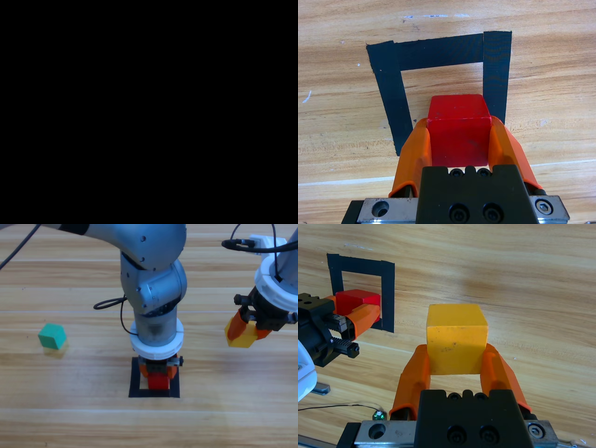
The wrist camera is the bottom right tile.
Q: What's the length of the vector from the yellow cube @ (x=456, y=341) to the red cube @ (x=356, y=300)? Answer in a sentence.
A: The real-world distance between the yellow cube @ (x=456, y=341) and the red cube @ (x=356, y=300) is approximately 16.8 cm.
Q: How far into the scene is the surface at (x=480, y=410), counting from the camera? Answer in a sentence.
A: The range from the camera to the surface at (x=480, y=410) is 7.3 cm.
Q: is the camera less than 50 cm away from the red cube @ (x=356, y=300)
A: yes
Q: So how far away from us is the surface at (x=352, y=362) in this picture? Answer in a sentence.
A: Relative to the camera, the surface at (x=352, y=362) sits at a depth of 32.6 cm.
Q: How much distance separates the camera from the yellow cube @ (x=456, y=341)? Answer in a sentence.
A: The distance between the camera and the yellow cube @ (x=456, y=341) comes out to 12.3 cm.
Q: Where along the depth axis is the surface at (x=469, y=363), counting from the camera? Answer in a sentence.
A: The distance between the lens and the surface at (x=469, y=363) is 13.4 cm.
